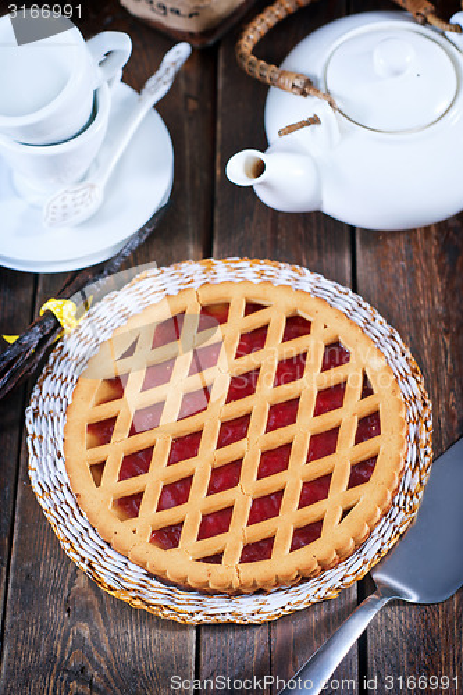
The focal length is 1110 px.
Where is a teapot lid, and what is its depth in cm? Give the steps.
Position in the image: (391, 78)
Edge pixels: (326, 70), (456, 85)
Size in pixels = √((456 − 326)² + (85 − 70)²) = 131 px
Actual size ≈ 8.2 cm
Distance = focal length × actual size / size in pixels = 1110 × 8.2 / 131 = 69.5 cm
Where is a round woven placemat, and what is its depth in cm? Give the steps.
Position in the image: (124, 567)
Edge pixels: (29, 459), (430, 431)
Size in pixels = √((430 − 29)² + (459 − 431)²) = 402 px
Actual size ≈ 25.8 cm
Distance = focal length × actual size / size in pixels = 1110 × 25.8 / 402 = 71.2 cm
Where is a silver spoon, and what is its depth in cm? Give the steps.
Position in the image: (95, 186)
Edge pixels: (59, 225), (188, 43)
Size in pixels = √((188 − 59)² + (225 − 43)²) = 223 px
Actual size ≈ 15.0 cm
Distance = focal length × actual size / size in pixels = 1110 × 15.0 / 223 = 74.7 cm
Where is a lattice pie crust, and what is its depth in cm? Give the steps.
Position in the image: (237, 437)
Edge pixels: (67, 456), (403, 417)
Size in pixels = √((403 − 67)² + (456 − 417)²) = 338 px
Actual size ≈ 21.4 cm
Distance = focal length × actual size / size in pixels = 1110 × 21.4 / 338 = 70.3 cm
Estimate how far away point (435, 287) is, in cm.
78.4
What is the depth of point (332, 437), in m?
0.71
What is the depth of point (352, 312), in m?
0.74
